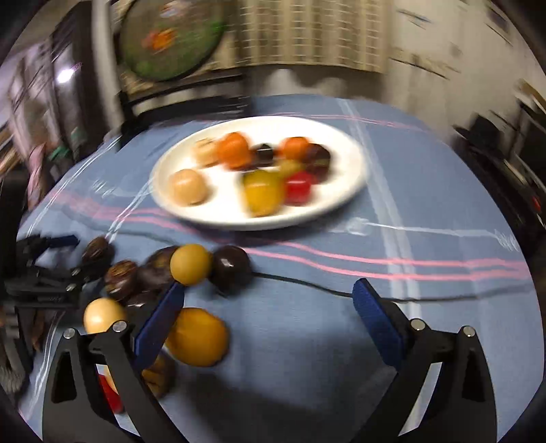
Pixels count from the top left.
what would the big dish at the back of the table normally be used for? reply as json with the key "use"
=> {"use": "holding or serving food"}
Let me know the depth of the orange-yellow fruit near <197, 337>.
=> Approximately 10 cm.
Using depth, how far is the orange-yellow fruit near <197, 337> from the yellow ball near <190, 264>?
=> Approximately 4 cm.
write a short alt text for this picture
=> a robot gripper reaches over a table with round, fruit-like items, some loose and some in a dish.
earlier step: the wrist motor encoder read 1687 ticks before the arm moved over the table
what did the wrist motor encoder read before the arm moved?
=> 1687 ticks
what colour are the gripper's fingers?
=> black
